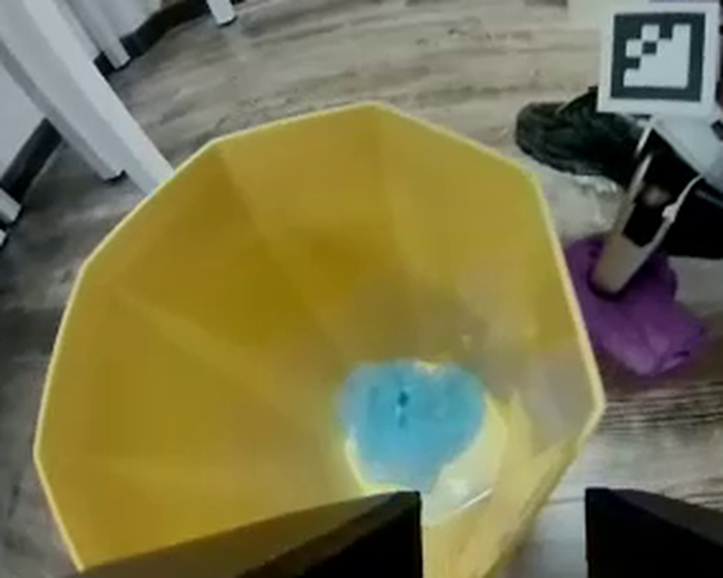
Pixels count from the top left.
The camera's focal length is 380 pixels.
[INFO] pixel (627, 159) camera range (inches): 15.6
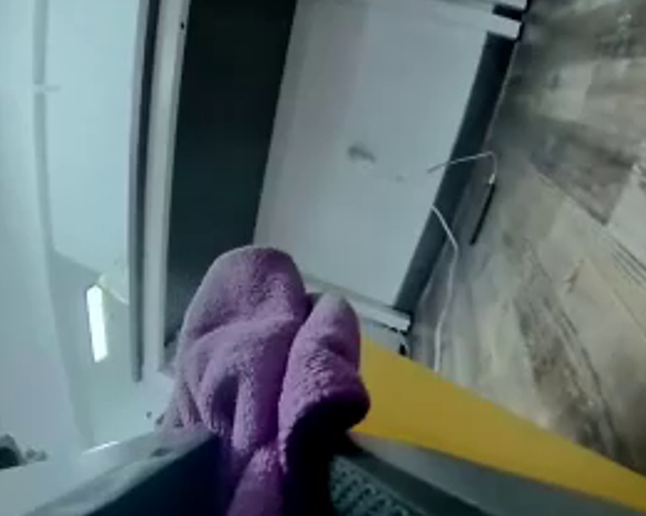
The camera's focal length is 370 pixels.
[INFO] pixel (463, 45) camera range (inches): 42.9
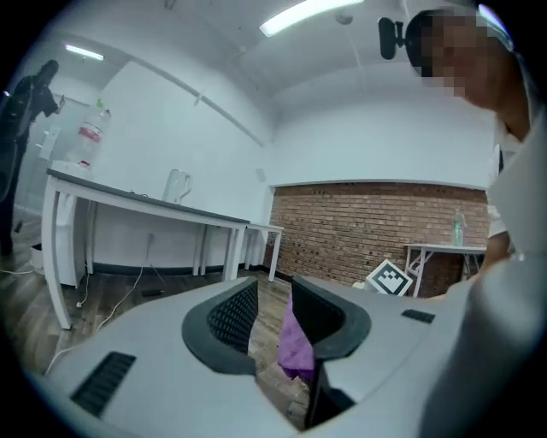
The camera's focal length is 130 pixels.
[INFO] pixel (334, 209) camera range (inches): 60.8
